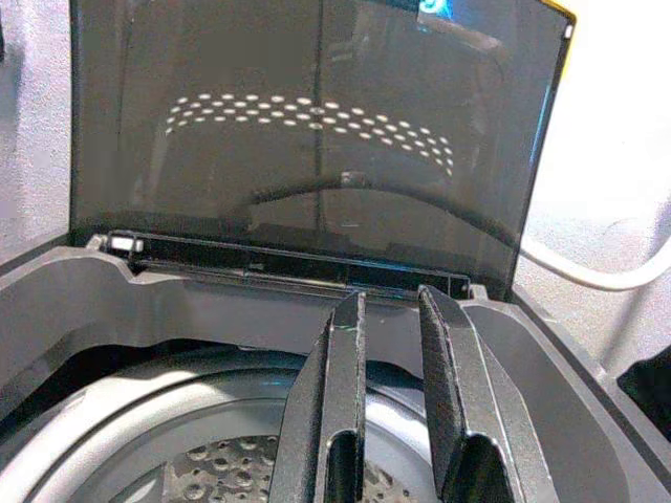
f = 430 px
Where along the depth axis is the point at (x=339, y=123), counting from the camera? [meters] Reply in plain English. Close to 0.392 m.
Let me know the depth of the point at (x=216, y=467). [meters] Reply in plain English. 0.464 m.
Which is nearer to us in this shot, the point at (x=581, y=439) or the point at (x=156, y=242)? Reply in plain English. The point at (x=581, y=439).
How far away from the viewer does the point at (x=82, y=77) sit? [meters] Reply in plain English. Around 0.359 m.
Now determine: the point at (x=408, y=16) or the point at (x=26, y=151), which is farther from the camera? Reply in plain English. The point at (x=26, y=151) is further away.
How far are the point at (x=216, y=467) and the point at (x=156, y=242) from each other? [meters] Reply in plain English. Straight line: 0.256 m.
